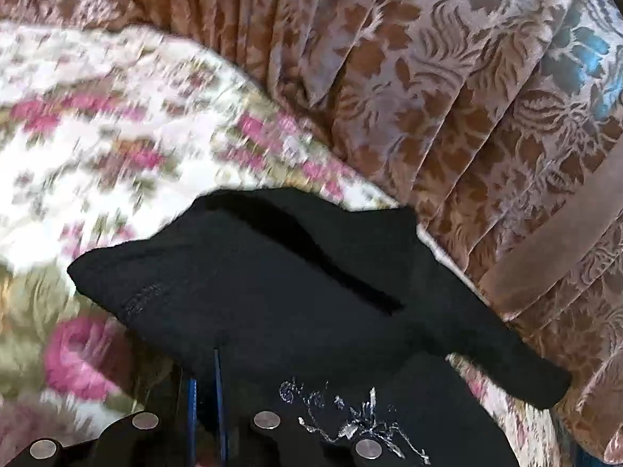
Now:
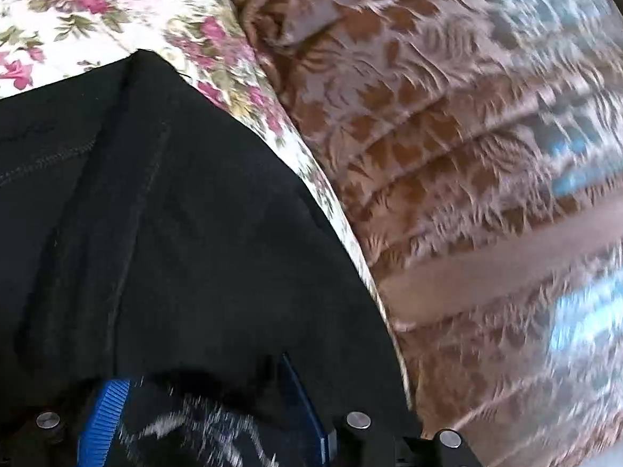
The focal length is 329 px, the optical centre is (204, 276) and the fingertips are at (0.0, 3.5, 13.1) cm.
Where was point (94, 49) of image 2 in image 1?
[166, 206]
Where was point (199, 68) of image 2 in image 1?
[252, 173]
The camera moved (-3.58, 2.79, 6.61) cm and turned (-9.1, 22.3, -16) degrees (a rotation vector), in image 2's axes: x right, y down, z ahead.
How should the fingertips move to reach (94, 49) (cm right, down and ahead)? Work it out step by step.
Same point in image 1: (166, 206)
Lens distortion: too large to triangulate
Depth by eye ~ 16.9 cm
Right of the camera ~ -7.3 cm
Down from the camera ~ -15.0 cm
From the fingertips = (right, down, depth) - fingertips = (-7.3, -15.0, 16.9) - (0.0, 3.5, 13.1) = (-7.3, -18.5, 3.8) cm
Would closing now pinch that exact spot? no
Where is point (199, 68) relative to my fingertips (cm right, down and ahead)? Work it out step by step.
Same point in image 1: (252, 173)
Lens distortion: too large to triangulate
Depth by eye ~ 26.2 cm
Right of the camera ~ -0.5 cm
Down from the camera ~ -19.5 cm
From the fingertips = (right, down, depth) - fingertips = (-0.5, -19.5, 26.2) - (0.0, 3.5, 13.1) = (-0.5, -23.0, 13.1) cm
Would closing now pinch that exact spot? no
